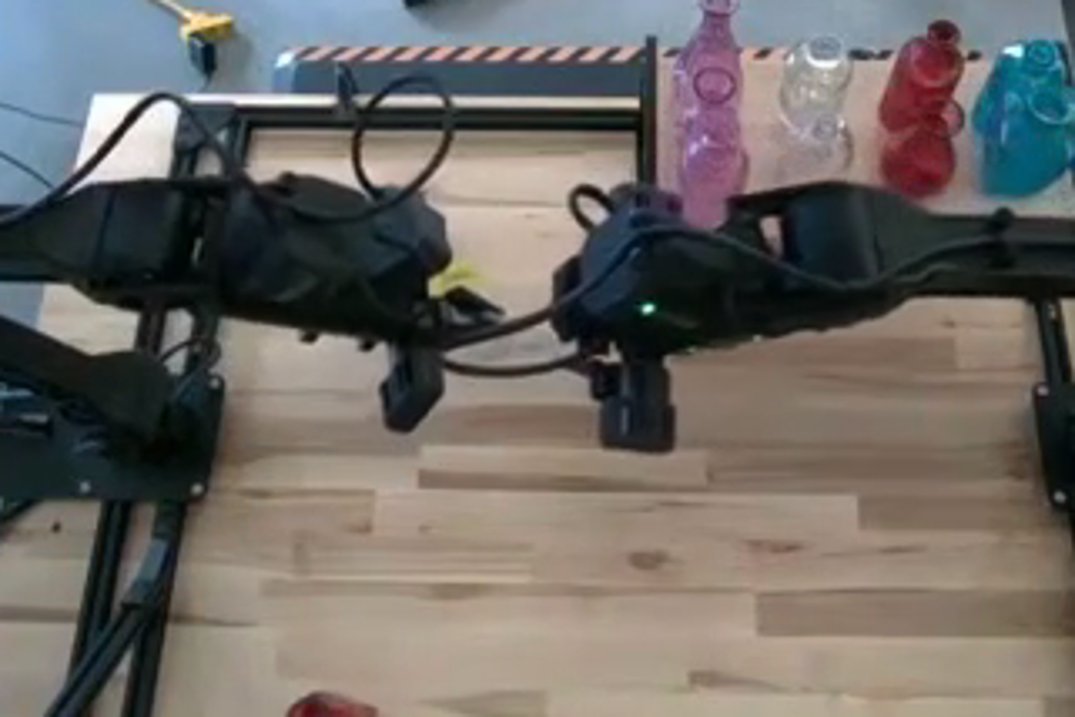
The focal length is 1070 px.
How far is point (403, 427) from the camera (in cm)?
69.0
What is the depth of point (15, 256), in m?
0.63
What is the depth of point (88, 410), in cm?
88.3
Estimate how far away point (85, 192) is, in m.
0.64
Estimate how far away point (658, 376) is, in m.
0.73
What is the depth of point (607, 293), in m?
0.59
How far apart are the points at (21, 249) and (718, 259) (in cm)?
41.0
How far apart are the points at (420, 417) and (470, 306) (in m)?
0.11
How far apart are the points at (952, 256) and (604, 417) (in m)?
0.24
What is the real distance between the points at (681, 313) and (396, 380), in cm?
19.9
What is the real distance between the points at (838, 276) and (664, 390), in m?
0.19
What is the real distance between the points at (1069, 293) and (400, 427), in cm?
42.1
